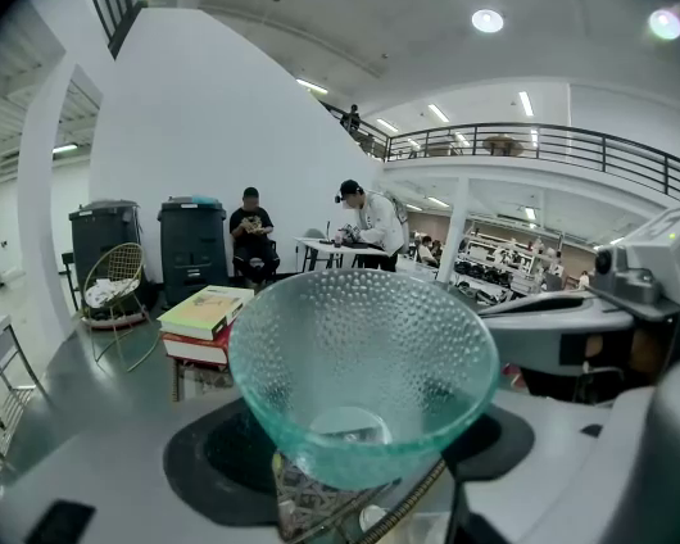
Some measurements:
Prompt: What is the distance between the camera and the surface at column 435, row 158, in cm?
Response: The surface at column 435, row 158 sits 376 cm from the camera.

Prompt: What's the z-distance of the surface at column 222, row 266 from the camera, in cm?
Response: From the lens, the surface at column 222, row 266 is about 176 cm away.

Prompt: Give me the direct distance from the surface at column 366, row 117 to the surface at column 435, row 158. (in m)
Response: The surface at column 435, row 158 lies at a distance from the surface at column 366, row 117 of about 2.43 m.

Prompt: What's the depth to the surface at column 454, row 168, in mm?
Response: In camera coordinates, the surface at column 454, row 168 has a depth of 3494 mm.

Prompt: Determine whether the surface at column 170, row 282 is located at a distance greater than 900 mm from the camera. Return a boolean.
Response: true

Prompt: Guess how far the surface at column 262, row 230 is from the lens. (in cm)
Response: The estimated depth of the surface at column 262, row 230 from the camera is 224 cm.

